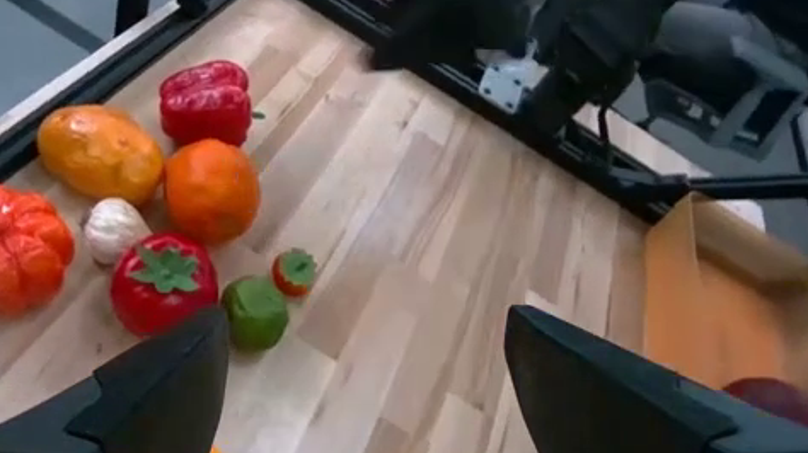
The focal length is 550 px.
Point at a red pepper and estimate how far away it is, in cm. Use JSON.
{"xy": [205, 91], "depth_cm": 43.3}
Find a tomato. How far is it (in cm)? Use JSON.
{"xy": [162, 286], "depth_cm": 32.8}
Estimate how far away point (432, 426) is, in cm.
41.2
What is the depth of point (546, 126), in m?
0.635
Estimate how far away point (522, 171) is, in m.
0.620
